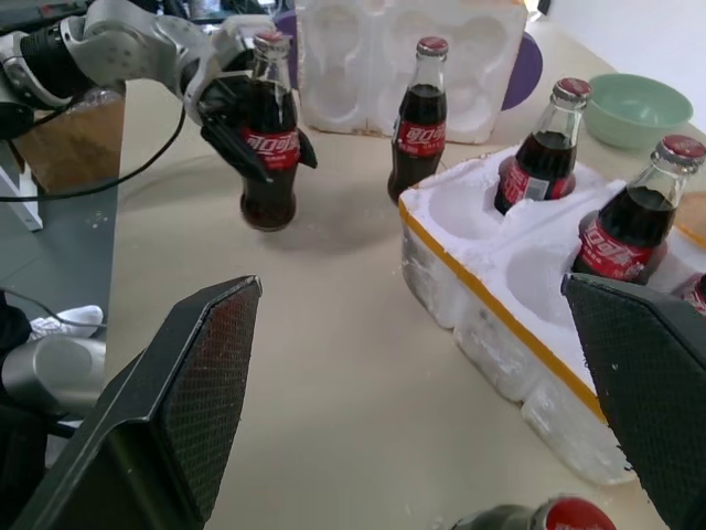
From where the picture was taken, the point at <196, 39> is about 38.6 cm away.
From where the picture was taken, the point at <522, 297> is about 31.0 cm away.
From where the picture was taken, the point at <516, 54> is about 49.6 cm away.
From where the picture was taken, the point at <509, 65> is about 50.2 cm away.
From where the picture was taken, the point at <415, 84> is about 40.8 cm away.
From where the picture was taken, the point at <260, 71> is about 34.0 cm away.
